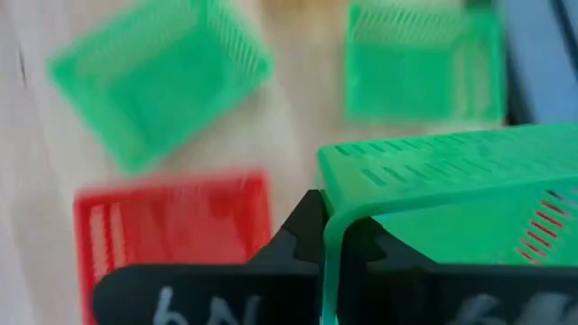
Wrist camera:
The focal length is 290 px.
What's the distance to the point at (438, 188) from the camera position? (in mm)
77
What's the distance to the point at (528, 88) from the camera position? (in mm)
320
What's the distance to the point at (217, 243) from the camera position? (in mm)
284
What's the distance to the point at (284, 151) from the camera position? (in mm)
303
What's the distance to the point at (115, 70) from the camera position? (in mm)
272
